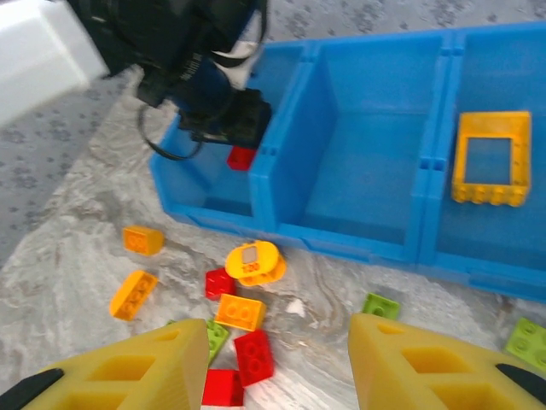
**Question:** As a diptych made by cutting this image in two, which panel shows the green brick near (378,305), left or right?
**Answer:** right

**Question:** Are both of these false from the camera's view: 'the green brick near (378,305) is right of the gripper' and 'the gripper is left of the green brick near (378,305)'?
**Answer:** no

